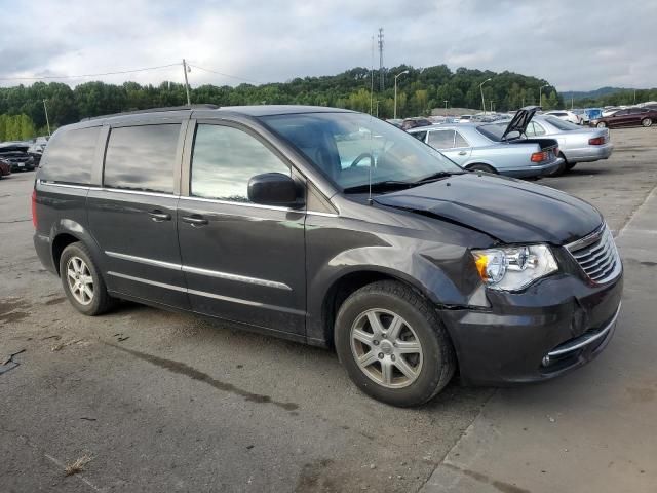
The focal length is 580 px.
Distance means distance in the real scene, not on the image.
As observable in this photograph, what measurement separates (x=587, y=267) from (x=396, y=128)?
2.24 metres

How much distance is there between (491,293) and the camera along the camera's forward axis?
294cm

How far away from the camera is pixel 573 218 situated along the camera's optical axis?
338cm

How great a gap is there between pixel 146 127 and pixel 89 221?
0.99 m

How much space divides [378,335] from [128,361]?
205 centimetres

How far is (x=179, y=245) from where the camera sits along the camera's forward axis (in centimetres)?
416

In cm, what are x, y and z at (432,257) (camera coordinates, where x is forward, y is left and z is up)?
(305, -55, -6)

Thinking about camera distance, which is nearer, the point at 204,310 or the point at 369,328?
the point at 369,328

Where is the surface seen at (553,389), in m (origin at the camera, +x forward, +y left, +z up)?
(3.47, -1.35, -0.86)

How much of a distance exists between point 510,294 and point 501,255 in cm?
20

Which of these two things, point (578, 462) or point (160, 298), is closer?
point (578, 462)

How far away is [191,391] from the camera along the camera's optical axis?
12.2ft

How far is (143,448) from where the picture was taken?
3115mm

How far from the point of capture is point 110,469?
2.94 m

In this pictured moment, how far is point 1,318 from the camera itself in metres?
5.45

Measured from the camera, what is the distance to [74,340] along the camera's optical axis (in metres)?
4.75

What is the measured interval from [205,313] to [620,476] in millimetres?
2769

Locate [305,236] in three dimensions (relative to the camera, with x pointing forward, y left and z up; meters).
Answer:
(3.49, 0.14, 0.06)

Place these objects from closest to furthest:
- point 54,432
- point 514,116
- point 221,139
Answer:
point 54,432
point 221,139
point 514,116

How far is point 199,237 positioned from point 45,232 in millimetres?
2301

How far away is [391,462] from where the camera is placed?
9.34 ft

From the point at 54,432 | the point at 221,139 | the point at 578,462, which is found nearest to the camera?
the point at 578,462

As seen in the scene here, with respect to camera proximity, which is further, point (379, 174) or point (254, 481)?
point (379, 174)
